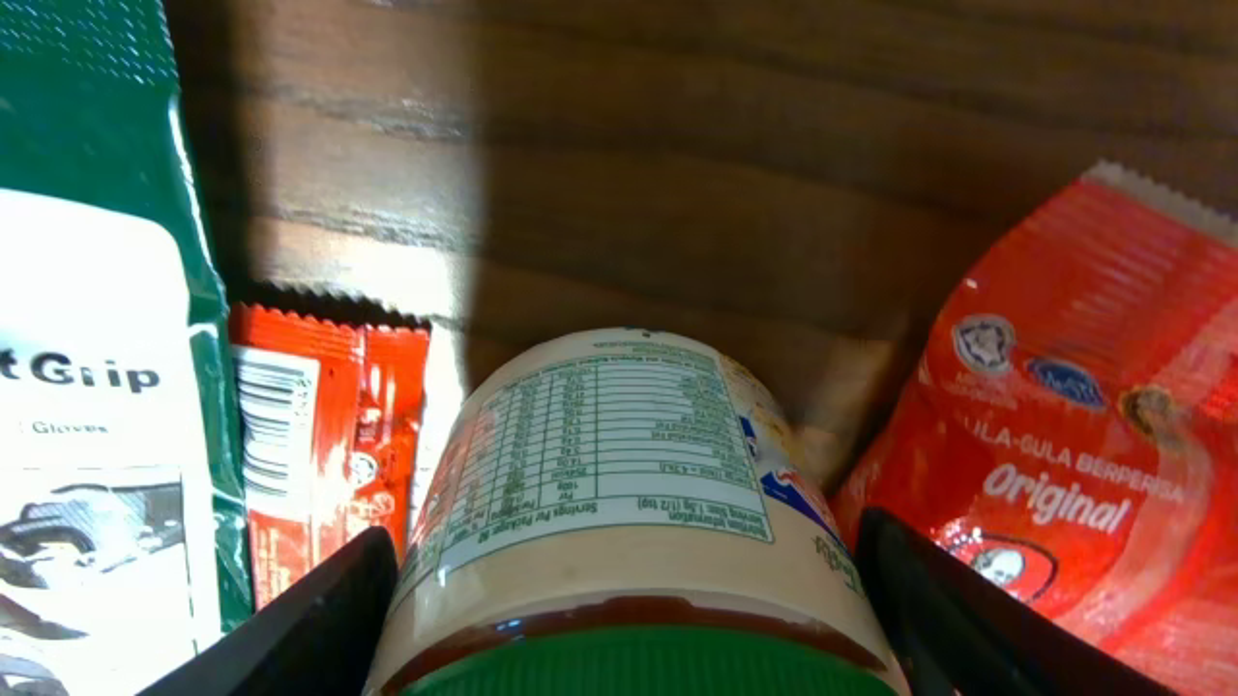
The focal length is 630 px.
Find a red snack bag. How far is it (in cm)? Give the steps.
Position in the image: (329, 376)
Endpoints: (245, 456), (411, 471)
Size in pixels = √((411 − 245)² + (471 − 456)²) = 167 px
Real size ≈ 2.9 cm
Depth = focal length × real size ÷ size in pixels = 630 × 2.9 ÷ 167 = 10.9 cm
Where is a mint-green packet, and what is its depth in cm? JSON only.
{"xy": [122, 503], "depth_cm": 11.1}
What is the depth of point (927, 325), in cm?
11.5
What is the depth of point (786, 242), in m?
0.107
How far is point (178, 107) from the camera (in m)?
0.083
